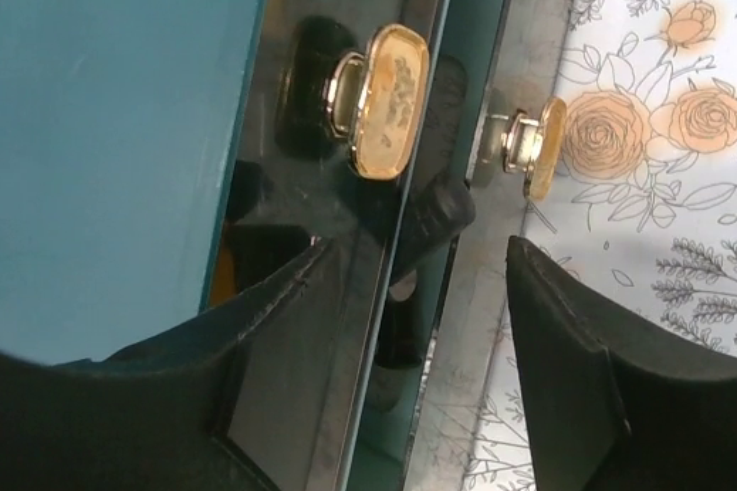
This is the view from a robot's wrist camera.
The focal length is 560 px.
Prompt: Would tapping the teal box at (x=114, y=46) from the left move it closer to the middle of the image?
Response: yes

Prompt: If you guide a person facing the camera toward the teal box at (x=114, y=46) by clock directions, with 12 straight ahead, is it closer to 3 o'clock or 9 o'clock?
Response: 3 o'clock

